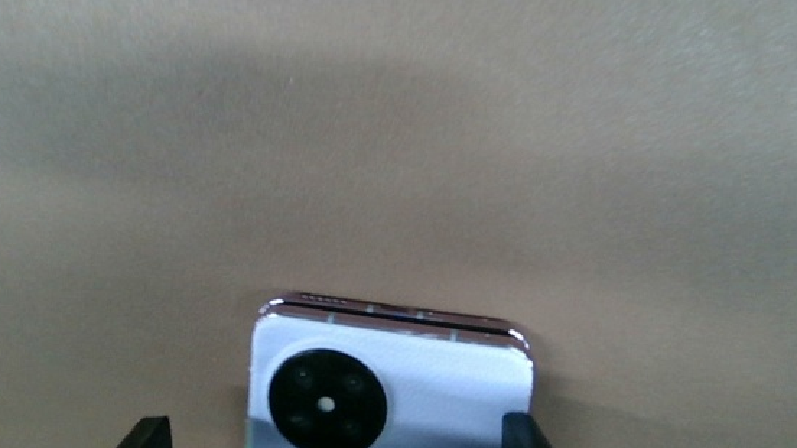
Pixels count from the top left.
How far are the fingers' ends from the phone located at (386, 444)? about 0.9 in
